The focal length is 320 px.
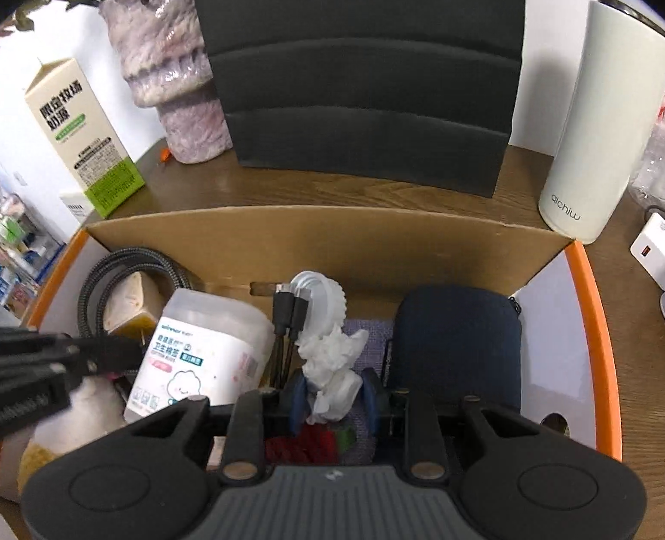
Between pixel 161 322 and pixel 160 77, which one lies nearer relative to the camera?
pixel 161 322

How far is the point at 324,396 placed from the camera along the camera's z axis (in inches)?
5.11

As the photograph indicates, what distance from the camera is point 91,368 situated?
0.440ft

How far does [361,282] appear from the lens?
0.187 m

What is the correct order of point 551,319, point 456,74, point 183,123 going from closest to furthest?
1. point 551,319
2. point 456,74
3. point 183,123

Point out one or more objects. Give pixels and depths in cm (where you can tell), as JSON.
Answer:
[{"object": "white coiled cable", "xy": [317, 292]}, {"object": "pale thermos", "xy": [601, 120]}, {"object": "crumpled white tissue", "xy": [330, 374], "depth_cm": 13.4}, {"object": "dark blue pouch", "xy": [457, 335], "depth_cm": 14.0}]

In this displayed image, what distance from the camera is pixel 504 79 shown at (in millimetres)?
165

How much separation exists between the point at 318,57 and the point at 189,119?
0.170 m

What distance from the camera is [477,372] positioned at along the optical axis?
126mm

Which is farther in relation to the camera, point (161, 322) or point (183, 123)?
point (183, 123)

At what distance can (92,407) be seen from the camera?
0.135m

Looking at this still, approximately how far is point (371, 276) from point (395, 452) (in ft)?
0.320

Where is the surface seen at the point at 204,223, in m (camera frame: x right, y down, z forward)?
(-0.073, -0.028, 0.173)

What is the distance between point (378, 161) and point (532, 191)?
0.145 m

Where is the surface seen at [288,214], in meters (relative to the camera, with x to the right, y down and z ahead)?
(-0.022, -0.028, 0.158)

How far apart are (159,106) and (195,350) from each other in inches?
11.47

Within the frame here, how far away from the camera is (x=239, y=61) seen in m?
0.223

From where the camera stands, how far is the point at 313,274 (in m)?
0.169
